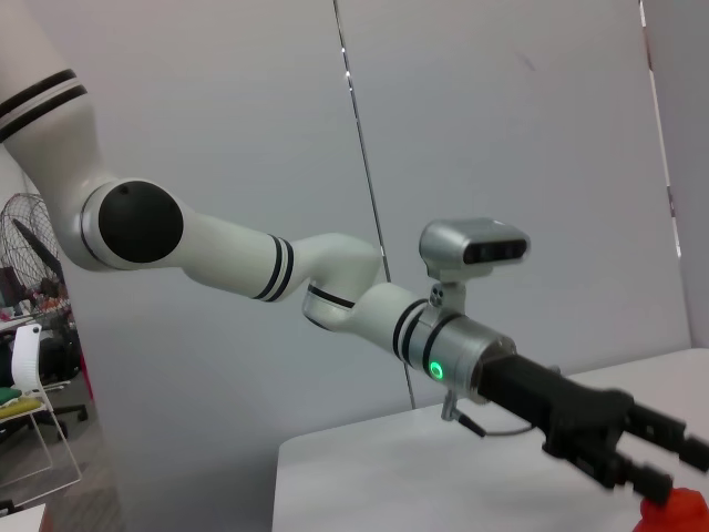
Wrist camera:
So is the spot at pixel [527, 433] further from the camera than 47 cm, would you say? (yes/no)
yes
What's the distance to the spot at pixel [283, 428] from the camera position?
91.1 cm
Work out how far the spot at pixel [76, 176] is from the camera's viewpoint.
46.2 cm
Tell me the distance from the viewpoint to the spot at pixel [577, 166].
91.7 cm
